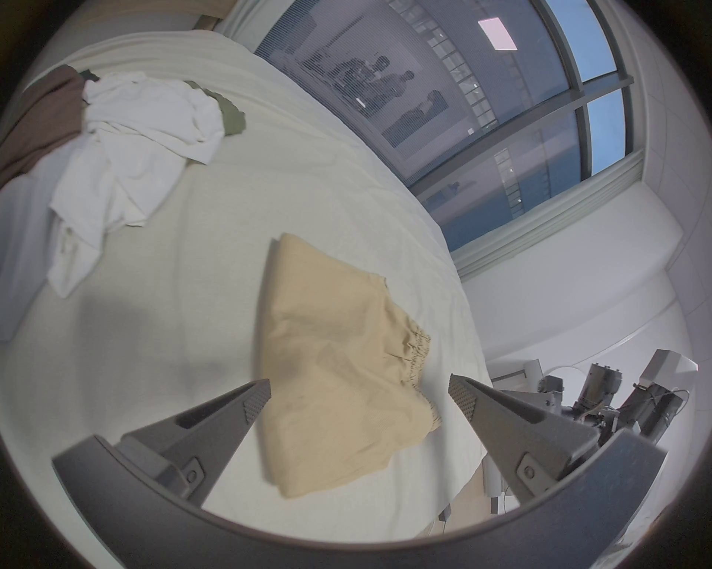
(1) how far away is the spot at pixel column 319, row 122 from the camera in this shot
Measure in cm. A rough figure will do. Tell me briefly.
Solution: I'd say 49 cm.
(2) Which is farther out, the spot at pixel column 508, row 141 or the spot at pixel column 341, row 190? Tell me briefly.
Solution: Probably the spot at pixel column 508, row 141.
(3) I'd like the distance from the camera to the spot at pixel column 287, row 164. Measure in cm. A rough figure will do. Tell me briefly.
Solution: 28 cm, roughly.
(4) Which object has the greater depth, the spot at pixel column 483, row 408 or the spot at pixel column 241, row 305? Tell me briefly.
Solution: I think the spot at pixel column 241, row 305.
